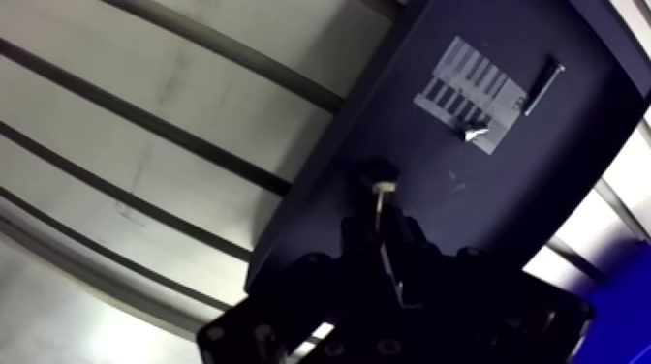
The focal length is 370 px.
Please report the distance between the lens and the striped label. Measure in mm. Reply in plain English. Approximately 150 mm.
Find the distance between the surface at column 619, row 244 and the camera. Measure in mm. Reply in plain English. Close to 210 mm.
